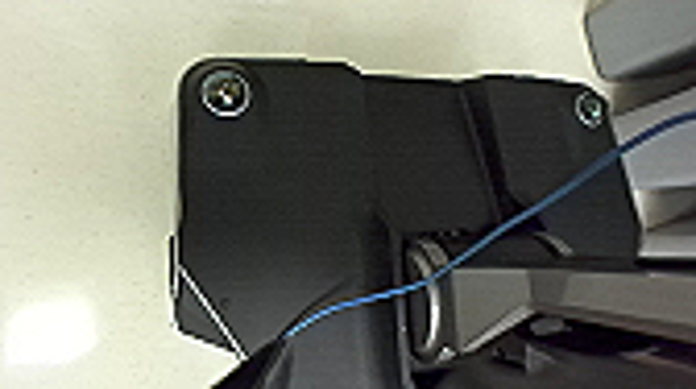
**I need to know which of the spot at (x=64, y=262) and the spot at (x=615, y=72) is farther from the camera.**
the spot at (x=615, y=72)

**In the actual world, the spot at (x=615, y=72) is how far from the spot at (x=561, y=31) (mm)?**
around 174 millimeters

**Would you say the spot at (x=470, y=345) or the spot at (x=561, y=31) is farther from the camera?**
the spot at (x=561, y=31)

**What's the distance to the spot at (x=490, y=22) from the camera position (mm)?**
around 933 millimeters

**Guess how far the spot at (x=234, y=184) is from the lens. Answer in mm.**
around 427 millimeters

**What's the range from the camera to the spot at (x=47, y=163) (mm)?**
around 638 millimeters

